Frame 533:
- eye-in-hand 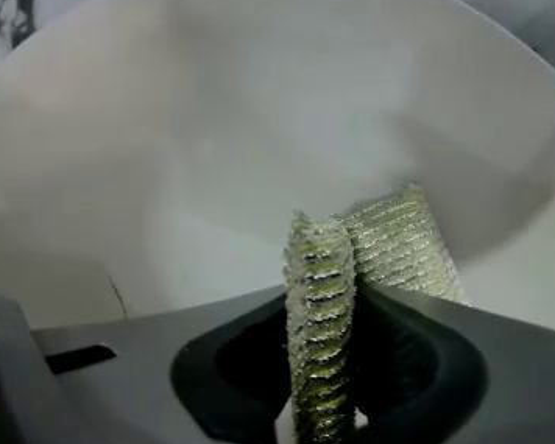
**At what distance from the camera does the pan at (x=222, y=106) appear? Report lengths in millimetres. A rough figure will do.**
134 millimeters.

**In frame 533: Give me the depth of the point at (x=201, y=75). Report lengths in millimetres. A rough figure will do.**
132 millimeters.

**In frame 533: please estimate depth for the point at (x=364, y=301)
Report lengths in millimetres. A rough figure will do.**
90 millimeters.

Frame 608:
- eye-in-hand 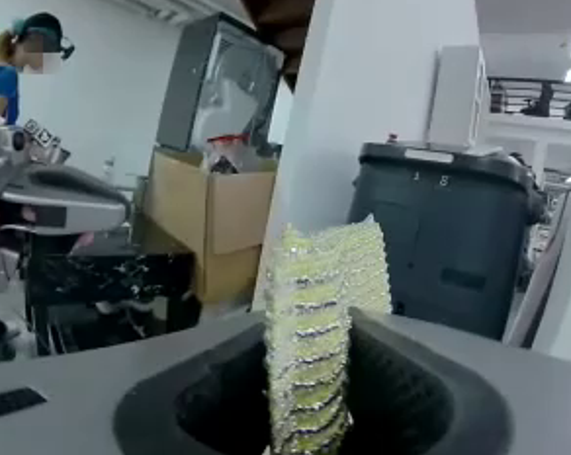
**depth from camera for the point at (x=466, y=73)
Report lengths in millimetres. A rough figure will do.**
1564 millimeters.

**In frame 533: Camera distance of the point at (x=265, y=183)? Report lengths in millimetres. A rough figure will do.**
134 millimeters.

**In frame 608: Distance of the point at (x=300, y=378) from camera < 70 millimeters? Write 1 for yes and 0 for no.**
0

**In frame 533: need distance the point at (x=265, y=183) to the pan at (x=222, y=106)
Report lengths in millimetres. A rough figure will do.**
55 millimeters.

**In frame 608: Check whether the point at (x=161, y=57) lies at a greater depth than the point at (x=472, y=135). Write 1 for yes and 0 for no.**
1

